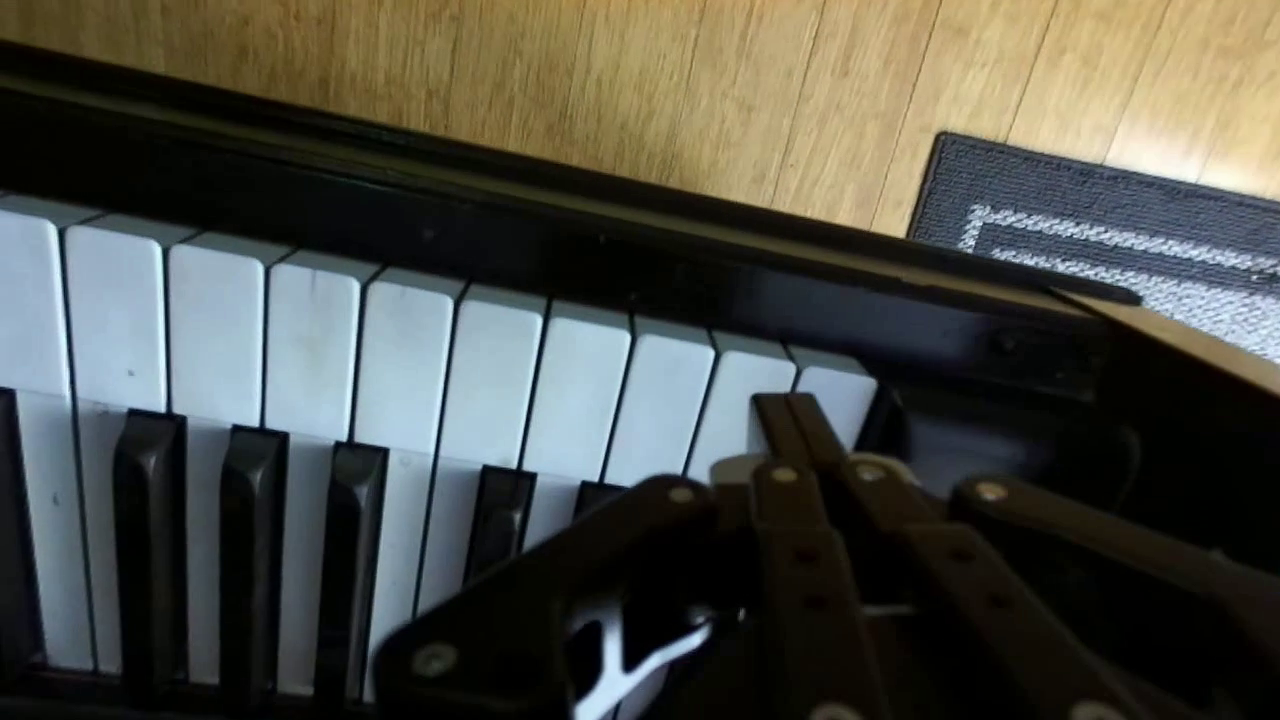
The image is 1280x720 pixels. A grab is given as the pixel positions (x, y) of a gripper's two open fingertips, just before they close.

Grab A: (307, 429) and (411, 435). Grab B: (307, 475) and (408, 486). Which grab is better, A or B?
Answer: B

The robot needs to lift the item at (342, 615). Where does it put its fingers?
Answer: [[296, 557], [403, 567]]

